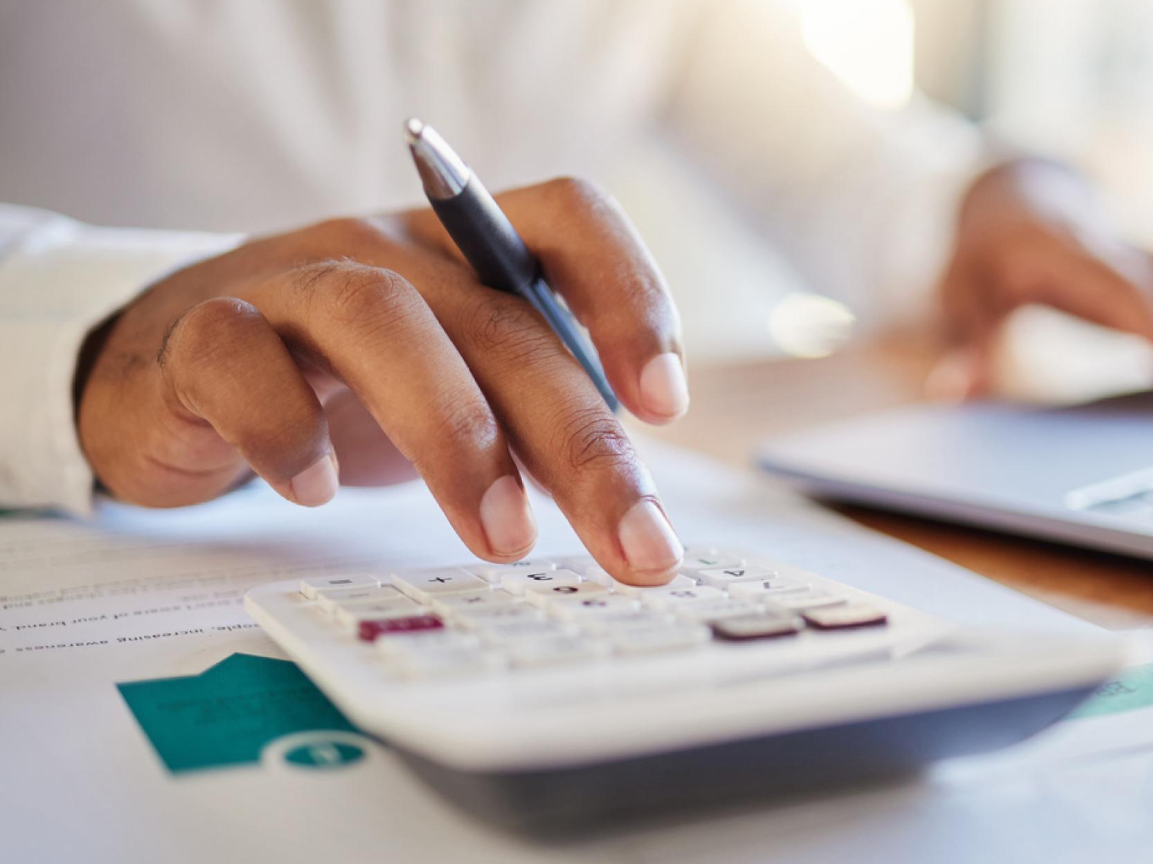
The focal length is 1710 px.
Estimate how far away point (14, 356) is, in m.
0.467
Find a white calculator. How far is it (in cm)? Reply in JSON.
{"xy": [660, 678], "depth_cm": 27.8}
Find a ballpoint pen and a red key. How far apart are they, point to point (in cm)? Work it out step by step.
Ballpoint pen: pixel (493, 242), depth ≈ 40.9 cm
Red key: pixel (396, 626), depth ≈ 30.8 cm
Offset across the image ≈ 7.8 cm
Depth offset = 40.9 − 30.8 = 10.1 cm
Total distance = √(offset across the image² + depth offset²) = √(7.8² + 10.1²) = 12.8 cm
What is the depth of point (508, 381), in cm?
38.9
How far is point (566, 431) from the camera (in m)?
0.375
